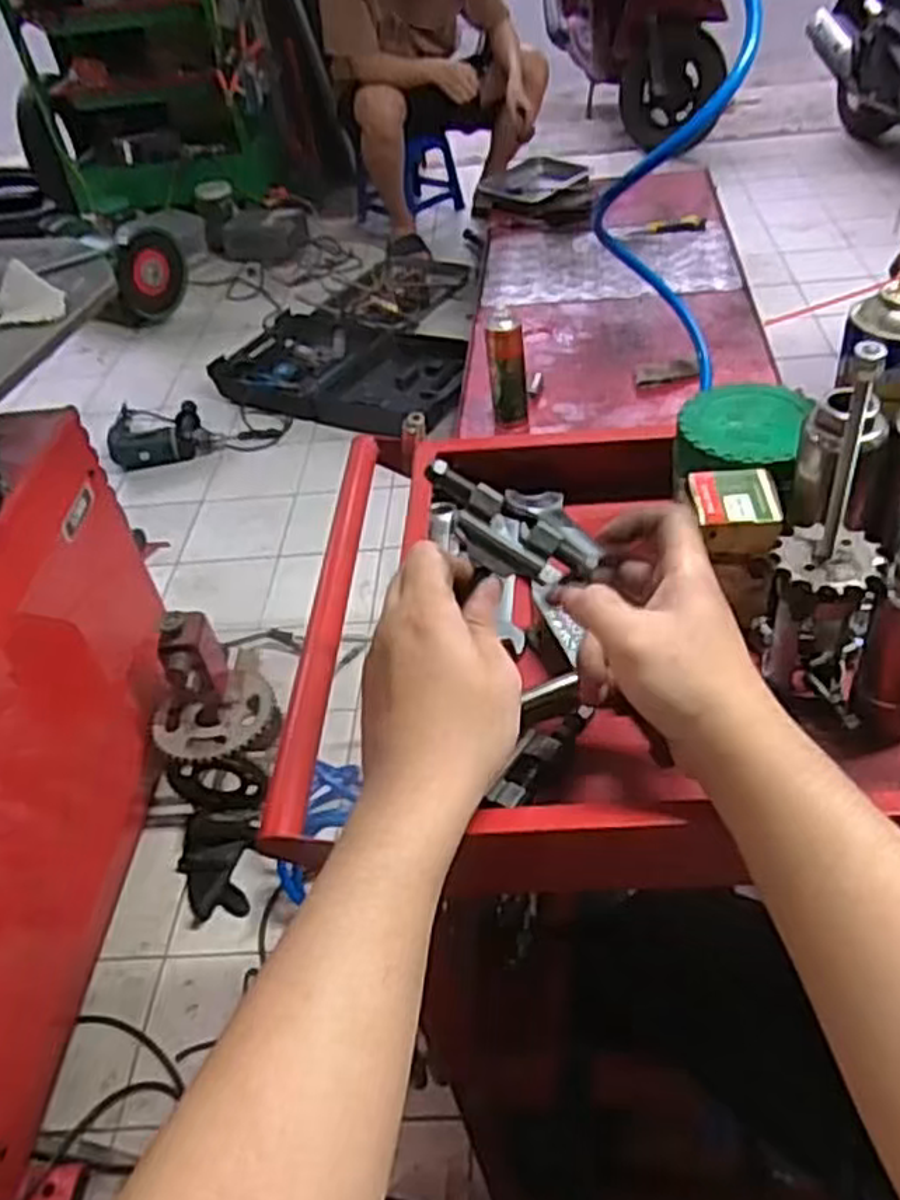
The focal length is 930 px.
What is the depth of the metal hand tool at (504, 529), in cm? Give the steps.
Edge pixels: (441, 502), (604, 553)
True size parallel to the image plane ≈ 9.1 cm
Size in the image = √((604 − 441)² + (553 − 502)²) = 171 px
Depth = focal length × true size / size in the image = 930 × 9.1 / 171 = 49.5 cm
